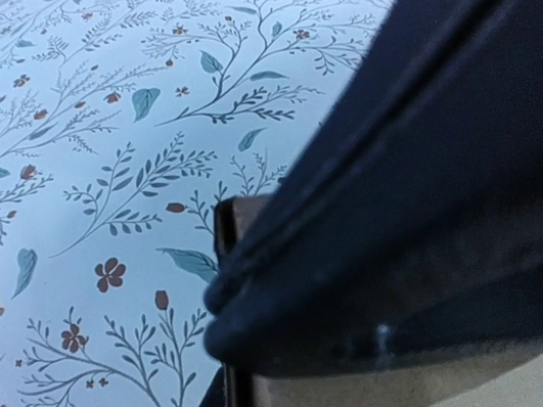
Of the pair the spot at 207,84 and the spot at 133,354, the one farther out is the spot at 207,84.
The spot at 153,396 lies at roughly 4.9 inches from the camera.
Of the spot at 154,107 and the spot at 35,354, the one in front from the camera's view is the spot at 35,354.
